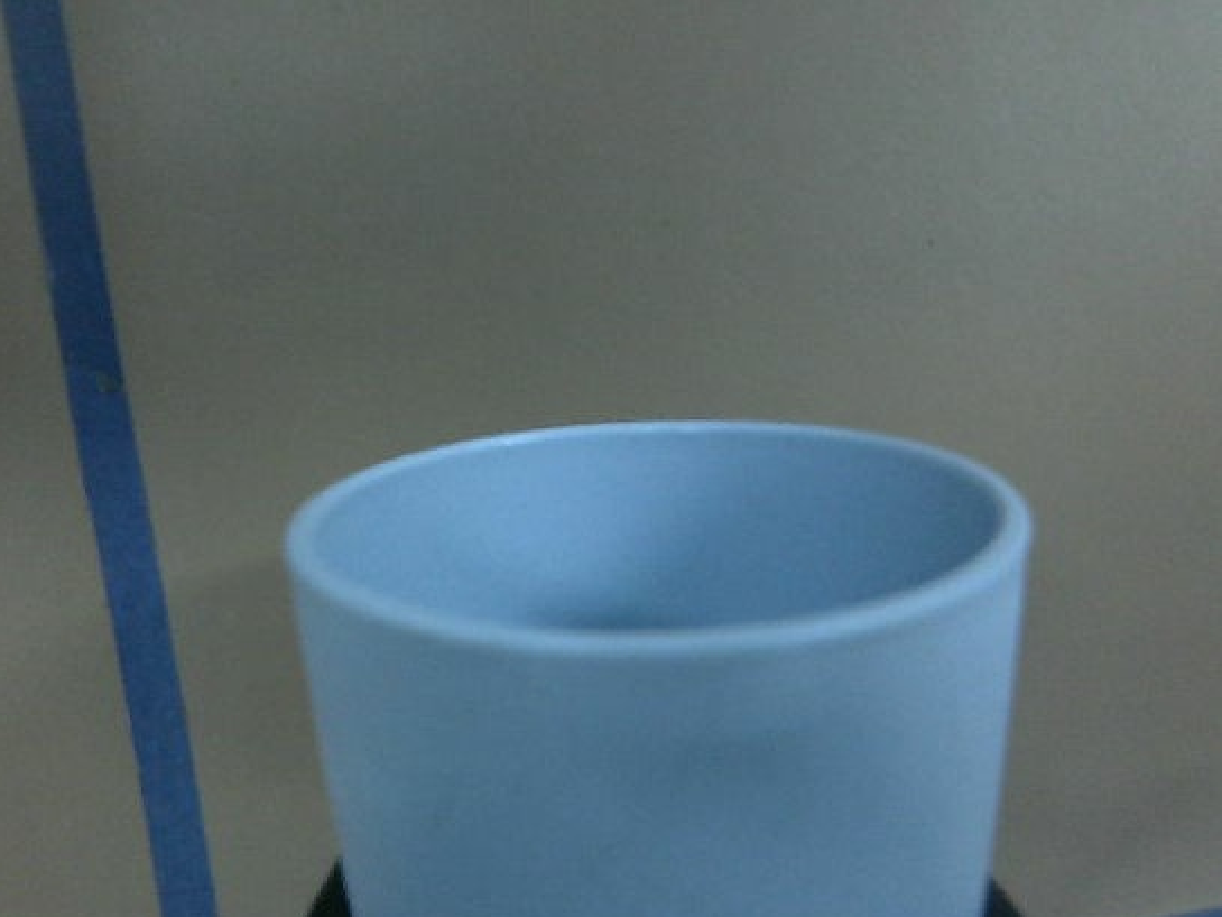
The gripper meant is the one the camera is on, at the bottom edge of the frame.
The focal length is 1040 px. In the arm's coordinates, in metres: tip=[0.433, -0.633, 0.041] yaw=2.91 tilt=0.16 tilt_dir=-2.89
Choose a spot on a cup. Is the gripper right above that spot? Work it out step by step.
Cup: at (660, 684)
Where the gripper would land: (595, 786)
Offset right in the image ≈ -0.010 m (measured parallel to the ground, though from here the point appears right of the landing spot)
Offset up in the image ≈ 0.041 m
Image right, in the arm's axes = (cos(yaw), sin(yaw)) = (cos(2.91), sin(2.91)) = (-0.973, 0.230)
Image up, in the arm's axes = (-sin(yaw), cos(yaw)) = (-0.230, -0.973)
Move = offset right * image right + offset up * image up = -0.010 * (-0.973, 0.230) + 0.041 * (-0.230, -0.973) = (0.000, -0.042) m
New position = tip + move = (0.433, -0.633) + (0.000, -0.042) = (0.433, -0.675) m
Distance to move = sqrt(0.000^2 + (-0.042)^2) = 0.042 m
Lined up (within 0.02 m)? 0.042 >= 0.02, so no
